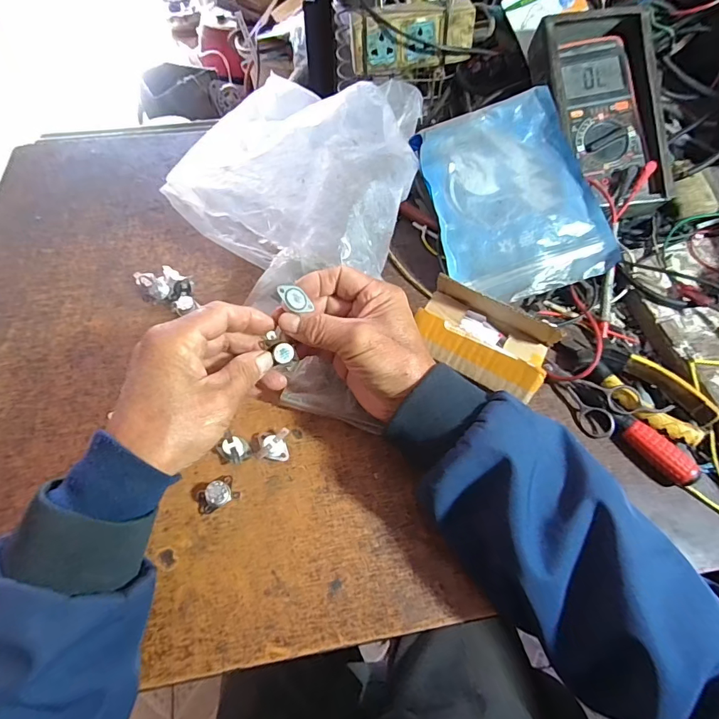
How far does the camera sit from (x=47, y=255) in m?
0.46

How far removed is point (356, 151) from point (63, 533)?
1.214ft

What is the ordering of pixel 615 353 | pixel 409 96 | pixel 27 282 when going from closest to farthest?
pixel 615 353 → pixel 27 282 → pixel 409 96

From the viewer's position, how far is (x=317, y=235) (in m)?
0.37

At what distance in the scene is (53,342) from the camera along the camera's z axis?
1.322 feet

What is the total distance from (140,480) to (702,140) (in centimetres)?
72.1

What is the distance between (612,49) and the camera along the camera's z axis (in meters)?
0.46

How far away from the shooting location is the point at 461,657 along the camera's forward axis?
1.712ft

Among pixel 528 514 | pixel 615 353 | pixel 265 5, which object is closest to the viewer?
pixel 528 514

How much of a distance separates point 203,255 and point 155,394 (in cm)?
25.0

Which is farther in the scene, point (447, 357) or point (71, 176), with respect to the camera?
point (71, 176)

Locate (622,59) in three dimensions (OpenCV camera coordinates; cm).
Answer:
(28.1, -32.1, 46.1)

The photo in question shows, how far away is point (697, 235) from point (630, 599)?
0.42 meters

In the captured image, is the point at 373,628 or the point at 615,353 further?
the point at 615,353

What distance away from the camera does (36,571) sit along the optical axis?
0.22 metres

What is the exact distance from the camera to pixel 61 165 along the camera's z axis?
53.4 centimetres

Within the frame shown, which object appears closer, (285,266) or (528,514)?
(528,514)

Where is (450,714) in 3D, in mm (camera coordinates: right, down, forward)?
(103, 400, 486)

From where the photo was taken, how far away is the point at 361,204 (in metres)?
0.38

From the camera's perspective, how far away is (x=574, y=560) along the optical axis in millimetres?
257

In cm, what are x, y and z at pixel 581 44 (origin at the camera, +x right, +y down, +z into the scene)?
(23.9, -33.9, 46.4)

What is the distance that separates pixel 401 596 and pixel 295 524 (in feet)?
0.30

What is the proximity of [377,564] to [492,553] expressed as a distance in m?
0.09
